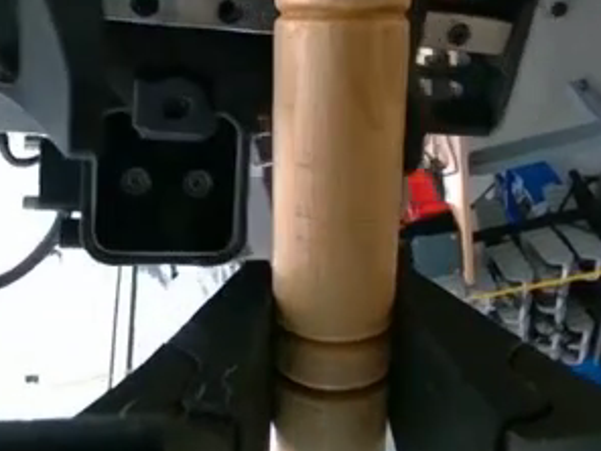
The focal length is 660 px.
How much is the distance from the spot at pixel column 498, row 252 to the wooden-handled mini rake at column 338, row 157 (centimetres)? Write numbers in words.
Three hundred centimetres.
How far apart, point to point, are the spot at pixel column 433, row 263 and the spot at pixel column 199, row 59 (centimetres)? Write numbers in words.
Two hundred sixty-two centimetres.
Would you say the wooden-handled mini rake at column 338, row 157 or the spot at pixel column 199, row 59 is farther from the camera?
The spot at pixel column 199, row 59.
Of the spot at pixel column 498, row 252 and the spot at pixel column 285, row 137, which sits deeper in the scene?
The spot at pixel column 498, row 252.
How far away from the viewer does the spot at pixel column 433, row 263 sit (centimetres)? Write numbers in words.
Two hundred seventy-two centimetres.
